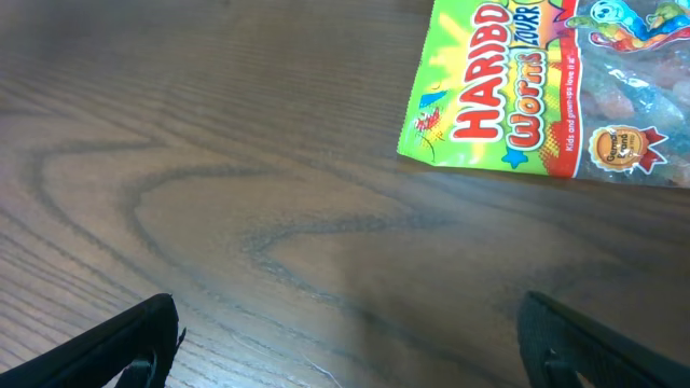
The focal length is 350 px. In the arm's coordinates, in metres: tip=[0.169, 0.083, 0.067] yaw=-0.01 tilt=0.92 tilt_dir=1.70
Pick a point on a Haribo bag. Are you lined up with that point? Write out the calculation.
Haribo bag: at (552, 87)
Going straight down, the gripper lands at: (370, 344)
Offset right in the image ≈ 0.104 m
Offset up in the image ≈ 0.125 m
Image right, in the arm's axes = (cos(yaw), sin(yaw)) = (cos(-0.01), sin(-0.01)) = (1.000, -0.010)
Image up, in the arm's axes = (-sin(yaw), cos(yaw)) = (0.010, 1.000)
Move = offset right · image right + offset up · image up = 0.104 · (1.000, -0.010) + 0.125 · (0.010, 1.000) = (0.105, 0.124) m
Target = tip + move = (0.169, 0.083) + (0.105, 0.124) = (0.274, 0.207) m
Length of the move = √(0.105² + 0.124²) = 0.162 m
Lined up (within 0.02 m)? 0.162 ≥ 0.02, so no
